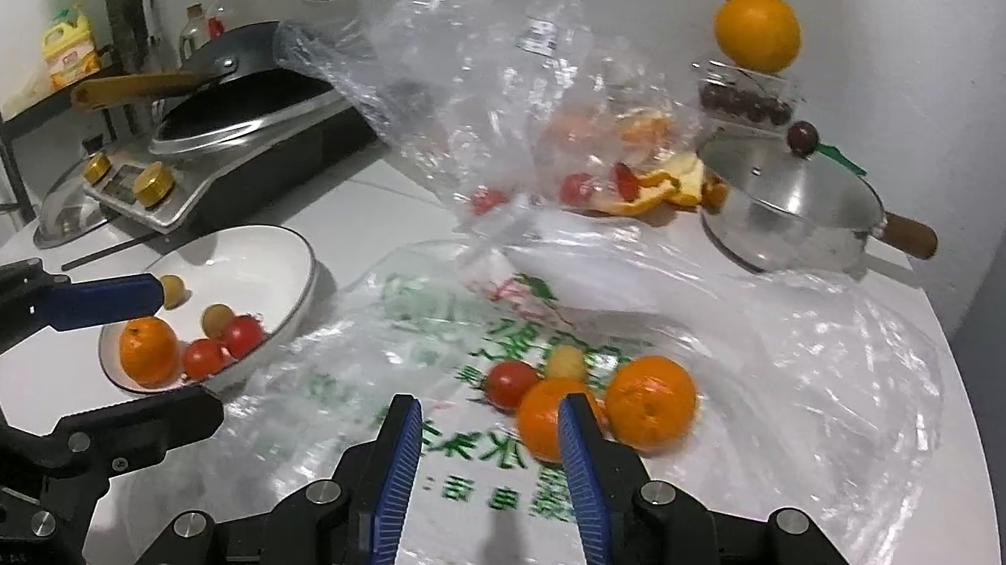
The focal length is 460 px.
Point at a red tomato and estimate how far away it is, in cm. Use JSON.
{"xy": [510, 383], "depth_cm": 21.7}
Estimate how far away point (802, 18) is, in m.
0.396
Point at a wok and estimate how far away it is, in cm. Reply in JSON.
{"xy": [248, 52], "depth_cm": 45.8}
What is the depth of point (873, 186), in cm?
46.6
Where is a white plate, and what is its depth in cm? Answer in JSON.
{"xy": [289, 252], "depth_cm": 31.6}
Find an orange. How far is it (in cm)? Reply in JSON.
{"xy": [756, 28], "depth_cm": 34.2}
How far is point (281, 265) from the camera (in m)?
0.315
